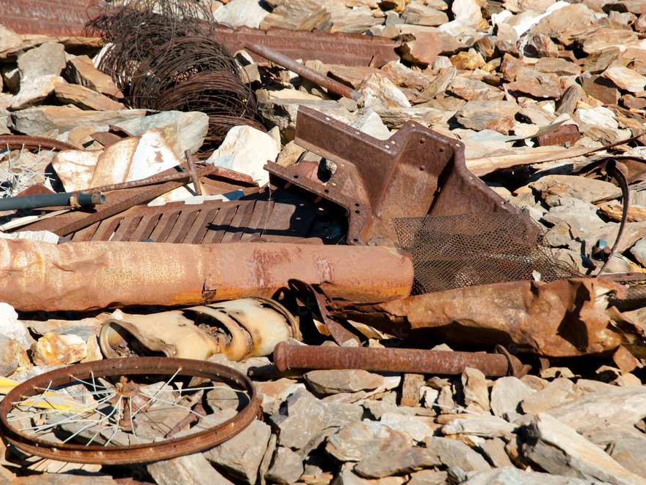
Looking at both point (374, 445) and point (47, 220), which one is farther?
point (47, 220)

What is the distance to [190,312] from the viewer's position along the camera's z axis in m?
2.95

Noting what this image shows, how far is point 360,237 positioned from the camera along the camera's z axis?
3.52m

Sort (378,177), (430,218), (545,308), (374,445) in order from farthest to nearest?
(378,177), (430,218), (545,308), (374,445)

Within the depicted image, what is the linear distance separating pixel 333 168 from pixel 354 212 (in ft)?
4.21

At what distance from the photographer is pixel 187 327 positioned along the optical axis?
2.77 metres

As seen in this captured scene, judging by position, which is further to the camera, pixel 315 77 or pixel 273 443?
pixel 315 77

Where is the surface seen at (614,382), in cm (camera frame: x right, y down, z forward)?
(149, 72, 266)

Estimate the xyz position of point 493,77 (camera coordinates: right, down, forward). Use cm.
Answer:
(271, -262, 820)

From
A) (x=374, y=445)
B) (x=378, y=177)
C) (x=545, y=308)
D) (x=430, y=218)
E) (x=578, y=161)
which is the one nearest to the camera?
(x=374, y=445)

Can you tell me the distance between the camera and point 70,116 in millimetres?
5950

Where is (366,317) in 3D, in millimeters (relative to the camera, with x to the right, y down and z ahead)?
(274, 470, 3224)

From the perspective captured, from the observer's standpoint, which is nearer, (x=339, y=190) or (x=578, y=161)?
(x=339, y=190)

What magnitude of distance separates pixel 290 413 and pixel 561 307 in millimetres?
1543

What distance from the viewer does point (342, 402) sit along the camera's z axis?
2.49 metres

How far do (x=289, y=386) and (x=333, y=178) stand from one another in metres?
1.59

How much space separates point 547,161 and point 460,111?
2111 mm

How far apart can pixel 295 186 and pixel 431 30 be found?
7220 mm

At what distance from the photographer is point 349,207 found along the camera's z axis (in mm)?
3526

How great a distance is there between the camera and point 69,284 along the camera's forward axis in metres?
2.67

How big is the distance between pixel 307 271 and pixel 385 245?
0.66 metres

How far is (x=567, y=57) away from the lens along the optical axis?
8.88 meters

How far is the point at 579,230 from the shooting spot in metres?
4.08
